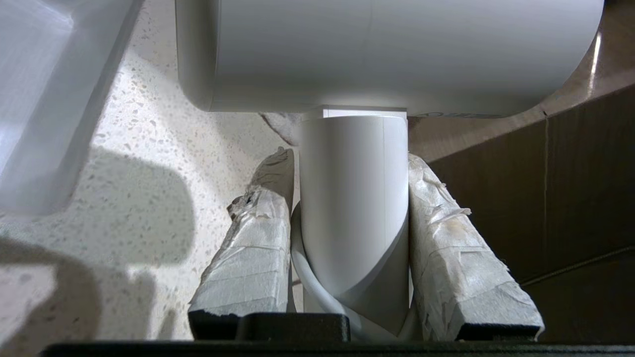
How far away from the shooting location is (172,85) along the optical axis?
319 millimetres

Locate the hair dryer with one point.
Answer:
[352, 217]

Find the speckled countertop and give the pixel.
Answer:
[149, 163]
